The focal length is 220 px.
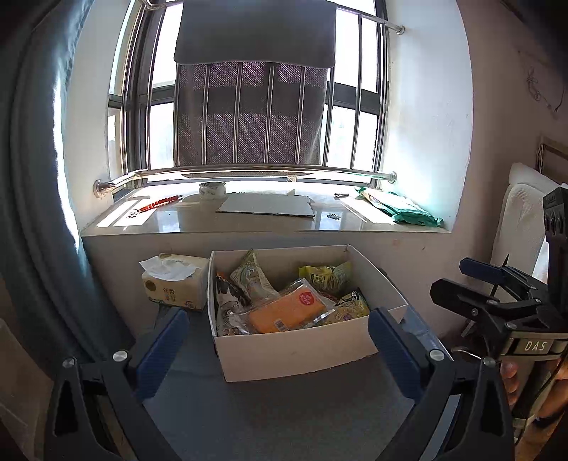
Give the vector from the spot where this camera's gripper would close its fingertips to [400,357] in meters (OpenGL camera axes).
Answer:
(0.051, -0.013, 0.057)

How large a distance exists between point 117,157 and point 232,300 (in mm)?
804

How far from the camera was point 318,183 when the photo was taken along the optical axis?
1.014 meters

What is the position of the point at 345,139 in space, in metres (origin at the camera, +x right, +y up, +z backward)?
(0.289, 0.465, -0.847)

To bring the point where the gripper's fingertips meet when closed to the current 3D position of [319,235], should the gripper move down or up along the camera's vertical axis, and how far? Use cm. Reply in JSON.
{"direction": "up", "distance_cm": 5.9}

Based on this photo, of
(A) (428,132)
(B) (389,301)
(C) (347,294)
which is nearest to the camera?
(B) (389,301)

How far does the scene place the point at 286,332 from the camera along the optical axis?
24.3cm

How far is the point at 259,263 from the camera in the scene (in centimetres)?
42.6

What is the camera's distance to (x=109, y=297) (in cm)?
50.5

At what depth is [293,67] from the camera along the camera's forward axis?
661 millimetres

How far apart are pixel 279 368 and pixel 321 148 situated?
84.8 centimetres

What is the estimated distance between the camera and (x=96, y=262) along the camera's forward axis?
0.455 metres

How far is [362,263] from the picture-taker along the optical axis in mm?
414

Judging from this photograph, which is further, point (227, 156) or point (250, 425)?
point (227, 156)

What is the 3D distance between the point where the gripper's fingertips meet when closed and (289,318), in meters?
0.202

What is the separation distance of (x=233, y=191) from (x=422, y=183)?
76.3 centimetres

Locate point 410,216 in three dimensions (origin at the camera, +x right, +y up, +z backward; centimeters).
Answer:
(43.0, 9.7, -62.6)

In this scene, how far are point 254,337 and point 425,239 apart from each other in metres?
0.619

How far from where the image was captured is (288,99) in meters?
0.728

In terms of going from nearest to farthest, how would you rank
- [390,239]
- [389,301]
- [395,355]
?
[395,355] < [389,301] < [390,239]

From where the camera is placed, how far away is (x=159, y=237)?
18.14 inches

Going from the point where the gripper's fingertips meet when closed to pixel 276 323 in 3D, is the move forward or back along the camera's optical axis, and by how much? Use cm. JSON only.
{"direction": "forward", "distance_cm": 17.5}

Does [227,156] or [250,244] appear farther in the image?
[227,156]

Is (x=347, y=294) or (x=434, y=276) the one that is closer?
(x=347, y=294)

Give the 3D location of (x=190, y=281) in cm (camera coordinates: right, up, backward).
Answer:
(-16.6, -6.7, -38.0)

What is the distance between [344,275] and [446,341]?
122.3cm

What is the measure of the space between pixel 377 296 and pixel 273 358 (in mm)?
221
